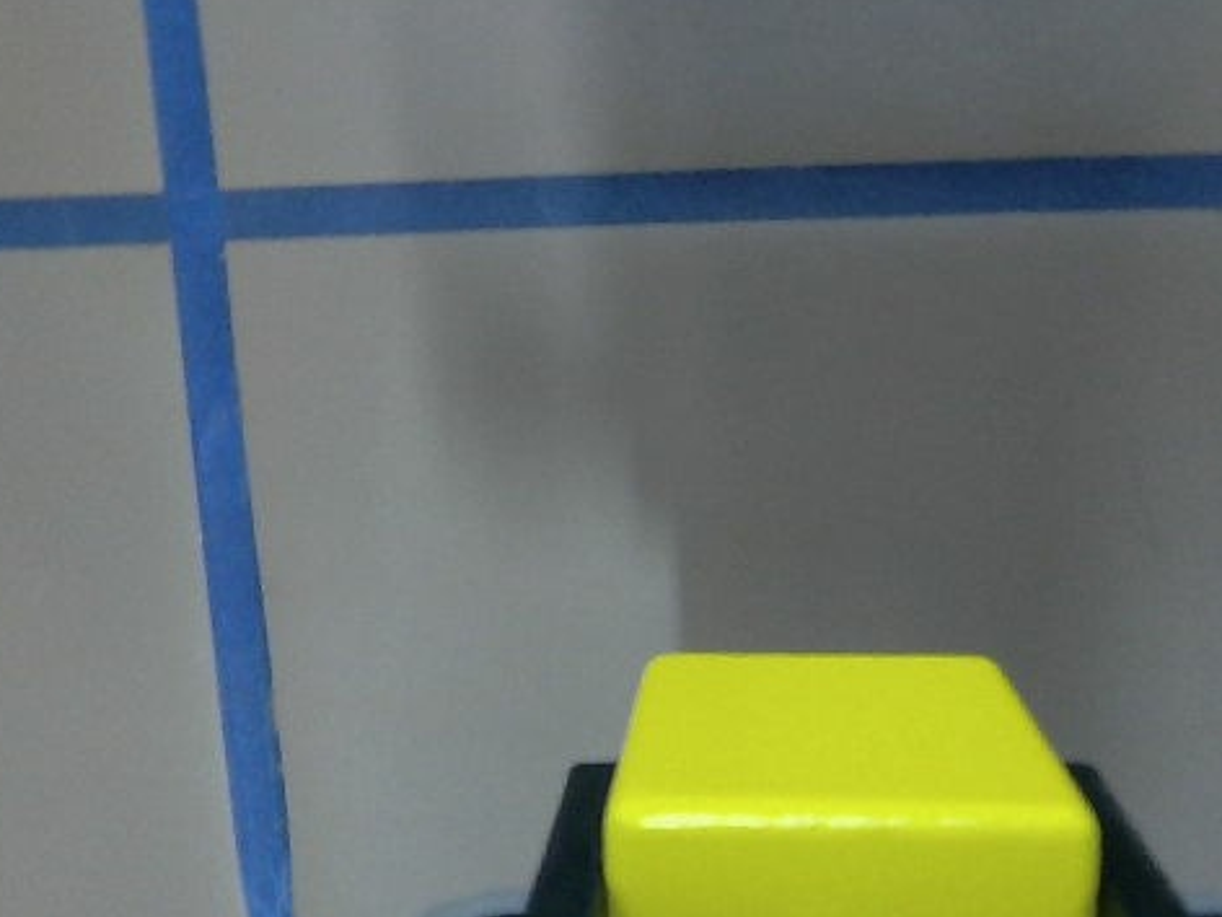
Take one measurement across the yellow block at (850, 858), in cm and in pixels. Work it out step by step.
Actual span ≈ 5.2 cm
Edge pixels: (604, 858), (1096, 858)
Span in the image = 1096 − 604 = 492 px
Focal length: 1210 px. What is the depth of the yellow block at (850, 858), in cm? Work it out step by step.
Distance from the camera = focal length × actual span ÷ span in the image = 1210 × 5.2 ÷ 492 = 12.8 cm
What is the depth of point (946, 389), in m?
0.236
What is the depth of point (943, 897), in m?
0.127
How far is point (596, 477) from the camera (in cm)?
24.4
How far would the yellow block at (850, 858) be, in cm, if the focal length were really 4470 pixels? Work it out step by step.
Distance from the camera = focal length × actual span ÷ span in the image = 4470 × 5.2 ÷ 492 = 47.2 cm
